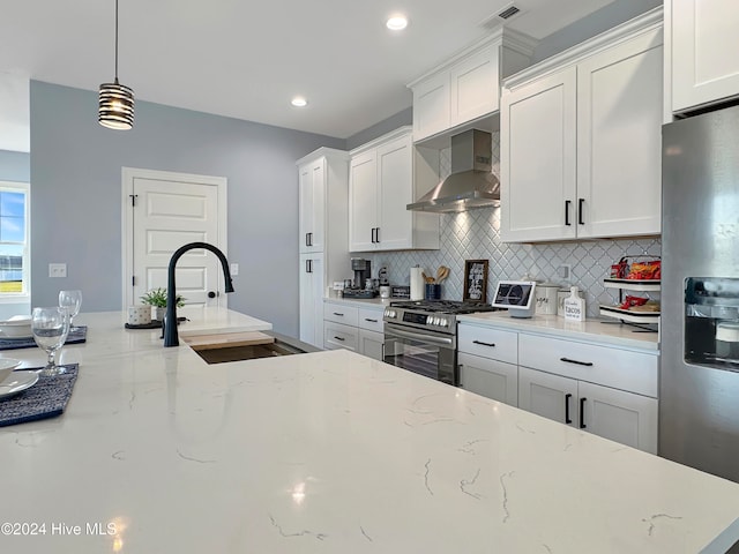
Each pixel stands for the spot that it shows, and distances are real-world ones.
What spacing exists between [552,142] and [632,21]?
0.66m

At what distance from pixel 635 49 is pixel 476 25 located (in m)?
1.04

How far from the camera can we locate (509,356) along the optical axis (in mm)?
2400

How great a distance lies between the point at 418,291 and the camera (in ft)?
12.8

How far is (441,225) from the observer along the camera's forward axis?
152 inches

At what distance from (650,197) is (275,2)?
7.60 feet

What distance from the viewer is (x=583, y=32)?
277 cm

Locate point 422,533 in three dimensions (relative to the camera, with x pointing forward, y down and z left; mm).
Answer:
(500, 295, -60)

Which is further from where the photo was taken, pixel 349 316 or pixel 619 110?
pixel 349 316

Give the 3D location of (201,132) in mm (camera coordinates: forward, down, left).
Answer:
(4371, -1454, 1686)

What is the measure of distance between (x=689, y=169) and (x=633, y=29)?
36.1 inches

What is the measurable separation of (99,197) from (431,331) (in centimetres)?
319

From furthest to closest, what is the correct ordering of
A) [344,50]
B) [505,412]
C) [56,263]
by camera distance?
[56,263] > [344,50] > [505,412]

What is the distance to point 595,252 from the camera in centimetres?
265

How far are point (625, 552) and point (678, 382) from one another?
5.01 feet

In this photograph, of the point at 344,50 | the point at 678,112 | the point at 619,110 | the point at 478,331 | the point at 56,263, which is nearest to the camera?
the point at 678,112

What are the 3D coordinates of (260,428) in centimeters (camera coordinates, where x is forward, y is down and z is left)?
(82, 29, 20)

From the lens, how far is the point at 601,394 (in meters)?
1.99

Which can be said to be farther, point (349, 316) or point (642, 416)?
point (349, 316)

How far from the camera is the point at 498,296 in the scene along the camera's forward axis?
105 inches

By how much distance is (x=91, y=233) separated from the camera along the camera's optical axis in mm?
3871

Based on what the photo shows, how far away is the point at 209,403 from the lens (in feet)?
3.19
